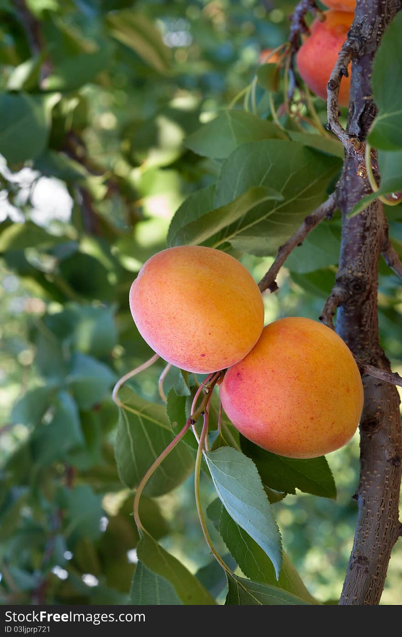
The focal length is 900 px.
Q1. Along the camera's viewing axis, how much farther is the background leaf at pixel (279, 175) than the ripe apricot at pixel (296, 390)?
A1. The background leaf at pixel (279, 175) is farther by 6.0 cm.

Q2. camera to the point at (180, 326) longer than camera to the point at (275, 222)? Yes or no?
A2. No

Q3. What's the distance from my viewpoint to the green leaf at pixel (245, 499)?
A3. Roughly 29.9 cm from the viewpoint.

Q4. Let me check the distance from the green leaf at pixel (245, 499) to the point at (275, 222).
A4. ~11.2 cm

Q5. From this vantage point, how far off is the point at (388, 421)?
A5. 32.1 cm from the camera.

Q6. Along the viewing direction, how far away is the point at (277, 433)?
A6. Estimated at 30.1 cm.

